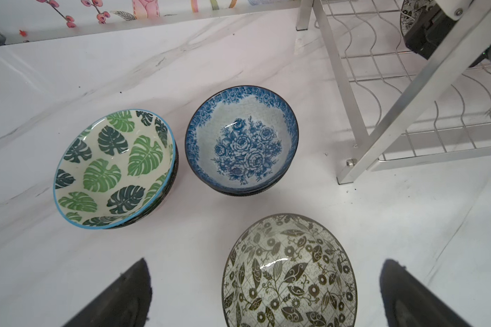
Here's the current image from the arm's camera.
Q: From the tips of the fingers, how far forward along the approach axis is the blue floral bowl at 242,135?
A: Roughly 20 centimetres.
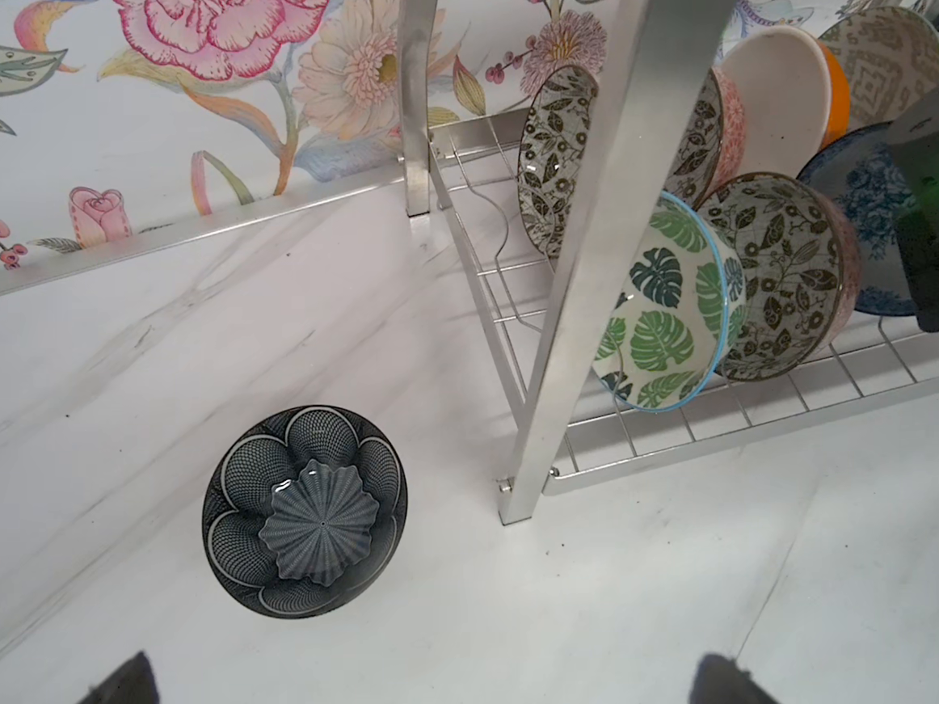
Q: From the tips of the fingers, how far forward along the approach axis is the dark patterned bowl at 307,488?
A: Roughly 22 centimetres.
